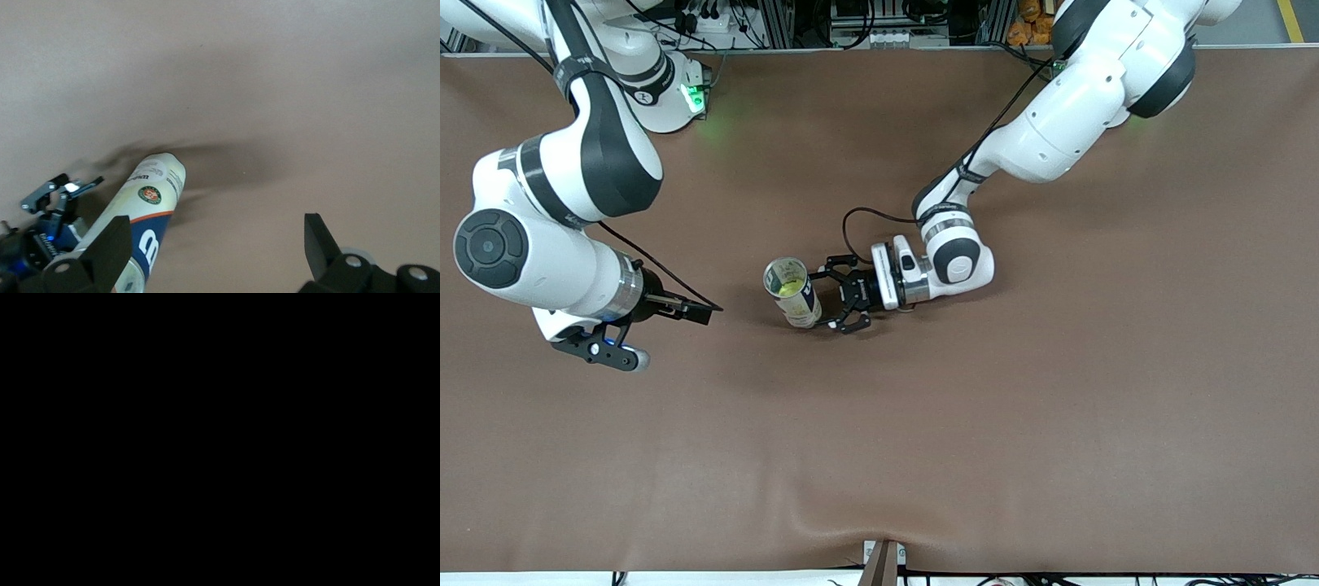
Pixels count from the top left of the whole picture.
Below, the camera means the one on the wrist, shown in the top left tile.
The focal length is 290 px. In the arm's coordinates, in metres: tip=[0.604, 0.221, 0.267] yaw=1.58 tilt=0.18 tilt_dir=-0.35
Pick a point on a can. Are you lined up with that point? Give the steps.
Can: at (149, 229)
Going straight down, the gripper lands at: (240, 101)
Error right in the picture ≈ -0.086 m
Error up in the picture ≈ -0.095 m
Picture right, in the arm's axes = (cos(yaw), sin(yaw)) = (cos(1.58), sin(1.58)) = (-0.009, 1.000)
Picture up, in the arm's axes = (-sin(yaw), cos(yaw)) = (-1.000, -0.009)
Move = error right × picture right + error up × picture up = -0.086 × (-0.009, 1.000) + (-0.095) × (-1.000, -0.009) = (0.096, -0.085) m
Target = tip + move = (0.604, 0.221) + (0.096, -0.085) = (0.700, 0.136) m
Length of the move = √(0.096² + (-0.085)²) = 0.128 m
Lined up (within 0.02 m)? 0.128 ≥ 0.02, so no
